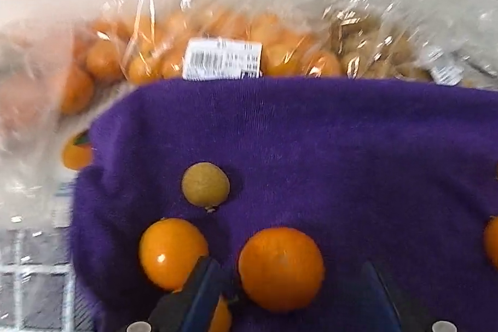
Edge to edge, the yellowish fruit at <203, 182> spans 2.7cm.
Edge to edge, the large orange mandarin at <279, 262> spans 3.9cm.
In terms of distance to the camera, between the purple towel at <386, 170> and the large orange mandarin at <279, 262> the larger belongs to the purple towel.
